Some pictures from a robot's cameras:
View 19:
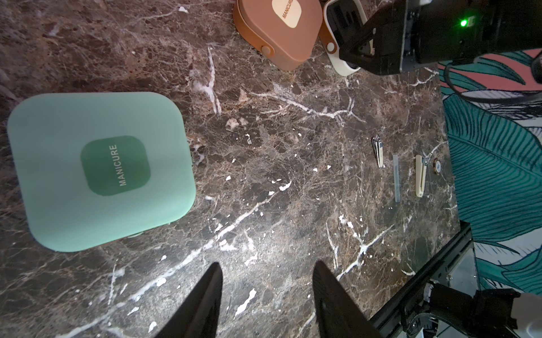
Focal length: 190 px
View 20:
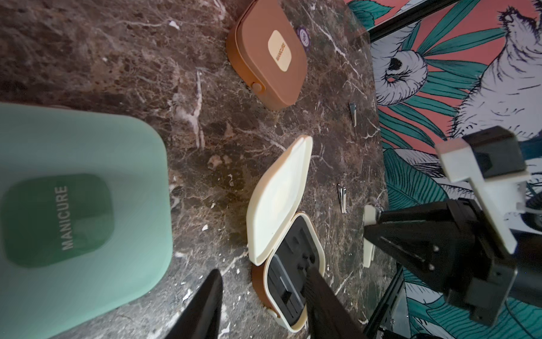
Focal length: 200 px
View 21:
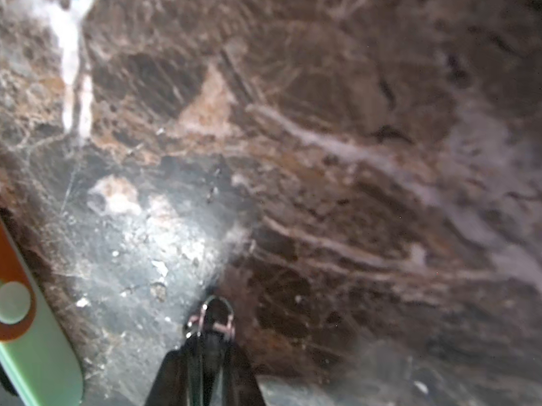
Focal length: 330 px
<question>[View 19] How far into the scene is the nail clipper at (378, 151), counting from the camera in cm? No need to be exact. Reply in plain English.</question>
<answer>It's roughly 36 centimetres from the lens.</answer>
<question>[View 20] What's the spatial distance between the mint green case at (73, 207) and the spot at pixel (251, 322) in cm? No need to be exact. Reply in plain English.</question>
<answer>Close to 19 centimetres.</answer>
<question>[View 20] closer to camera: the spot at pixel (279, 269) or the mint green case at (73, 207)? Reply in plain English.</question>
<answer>the mint green case at (73, 207)</answer>
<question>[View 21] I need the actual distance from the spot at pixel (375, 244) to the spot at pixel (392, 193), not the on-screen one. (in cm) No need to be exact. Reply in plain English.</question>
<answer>They're about 1 centimetre apart.</answer>
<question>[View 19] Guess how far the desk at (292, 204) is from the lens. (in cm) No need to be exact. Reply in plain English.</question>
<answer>Roughly 26 centimetres.</answer>
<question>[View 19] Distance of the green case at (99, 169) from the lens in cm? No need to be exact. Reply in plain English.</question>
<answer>Close to 14 centimetres.</answer>
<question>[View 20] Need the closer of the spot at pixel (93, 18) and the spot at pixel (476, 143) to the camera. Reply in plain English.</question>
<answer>Looks like the spot at pixel (93, 18).</answer>
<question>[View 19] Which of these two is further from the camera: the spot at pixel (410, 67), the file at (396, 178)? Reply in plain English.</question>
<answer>I'd go with the file at (396, 178).</answer>
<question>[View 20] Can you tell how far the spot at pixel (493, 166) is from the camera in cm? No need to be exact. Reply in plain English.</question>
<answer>Around 17 centimetres.</answer>
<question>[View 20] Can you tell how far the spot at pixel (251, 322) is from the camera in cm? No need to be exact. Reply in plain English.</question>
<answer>I'd say 22 centimetres.</answer>
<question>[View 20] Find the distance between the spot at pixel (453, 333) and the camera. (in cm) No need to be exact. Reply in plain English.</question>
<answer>63 centimetres from the camera.</answer>
